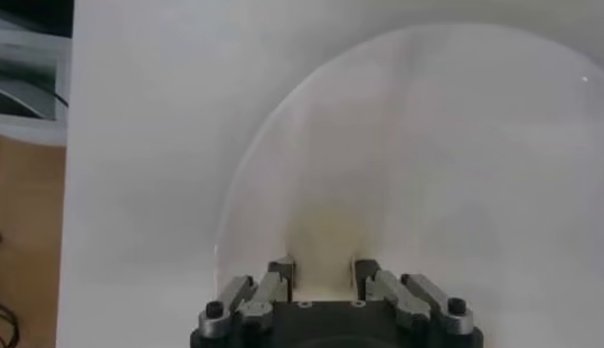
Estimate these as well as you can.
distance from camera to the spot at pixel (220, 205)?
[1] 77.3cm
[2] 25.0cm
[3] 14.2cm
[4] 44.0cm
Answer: 2
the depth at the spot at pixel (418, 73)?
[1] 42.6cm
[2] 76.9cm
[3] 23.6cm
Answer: 3
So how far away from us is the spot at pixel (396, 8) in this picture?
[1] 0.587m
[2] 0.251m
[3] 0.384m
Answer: 2
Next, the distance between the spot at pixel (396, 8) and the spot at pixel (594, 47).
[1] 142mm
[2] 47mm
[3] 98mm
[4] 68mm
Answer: 1
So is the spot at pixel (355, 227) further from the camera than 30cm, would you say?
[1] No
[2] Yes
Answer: 1
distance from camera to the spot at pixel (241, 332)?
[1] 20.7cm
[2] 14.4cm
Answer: 2
